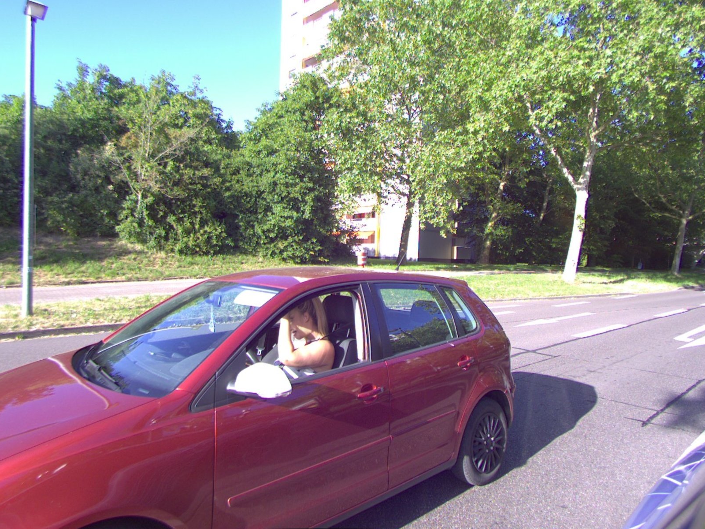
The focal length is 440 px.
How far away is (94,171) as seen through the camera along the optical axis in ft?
61.3

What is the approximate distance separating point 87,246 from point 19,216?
10.4 ft

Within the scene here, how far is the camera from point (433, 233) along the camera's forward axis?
155 ft

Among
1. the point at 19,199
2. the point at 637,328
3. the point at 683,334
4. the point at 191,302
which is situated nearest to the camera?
the point at 191,302

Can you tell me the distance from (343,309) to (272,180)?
19.2 metres

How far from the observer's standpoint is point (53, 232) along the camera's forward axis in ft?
58.1

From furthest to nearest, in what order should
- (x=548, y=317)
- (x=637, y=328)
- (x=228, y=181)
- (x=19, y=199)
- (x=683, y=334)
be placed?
(x=228, y=181) → (x=19, y=199) → (x=548, y=317) → (x=637, y=328) → (x=683, y=334)

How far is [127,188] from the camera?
19.3 meters

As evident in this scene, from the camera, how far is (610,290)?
832 inches

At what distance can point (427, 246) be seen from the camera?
46.6 m

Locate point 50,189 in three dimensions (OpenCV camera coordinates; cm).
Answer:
(-1289, -307, 1785)

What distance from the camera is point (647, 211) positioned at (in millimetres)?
48680

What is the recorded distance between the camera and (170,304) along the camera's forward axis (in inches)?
111

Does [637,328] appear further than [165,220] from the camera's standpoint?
No

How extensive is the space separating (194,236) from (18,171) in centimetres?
770

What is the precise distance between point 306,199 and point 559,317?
13.9 meters

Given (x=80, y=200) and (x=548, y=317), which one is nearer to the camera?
(x=548, y=317)

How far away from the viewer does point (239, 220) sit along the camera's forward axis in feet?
72.0

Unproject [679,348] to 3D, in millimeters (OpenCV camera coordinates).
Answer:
(5748, 1421, 8128)

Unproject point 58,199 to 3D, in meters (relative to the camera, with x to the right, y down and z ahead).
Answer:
(-12.34, -2.60, 17.56)

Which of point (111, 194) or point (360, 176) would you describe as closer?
point (111, 194)

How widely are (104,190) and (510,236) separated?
106ft

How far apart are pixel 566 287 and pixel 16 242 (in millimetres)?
23068
